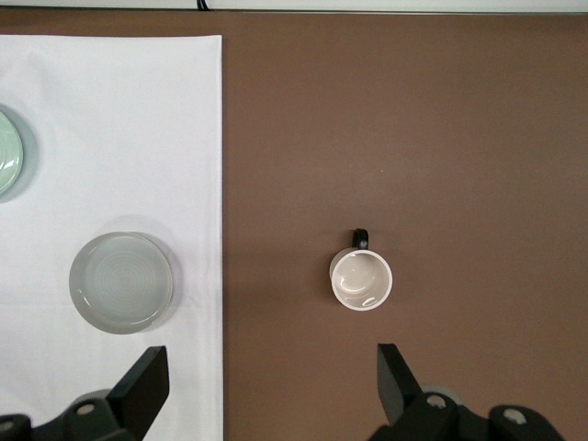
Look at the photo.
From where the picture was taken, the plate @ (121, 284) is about sixty-four centimetres away.
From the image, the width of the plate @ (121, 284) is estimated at eighteen centimetres.
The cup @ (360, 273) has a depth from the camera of sixty-three centimetres.
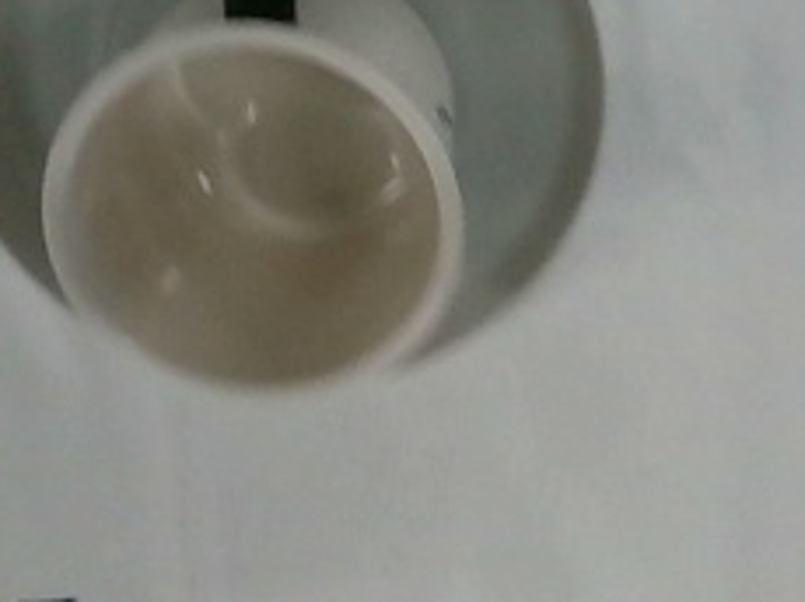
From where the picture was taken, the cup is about forty-one centimetres away.
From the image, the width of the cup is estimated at nine centimetres.
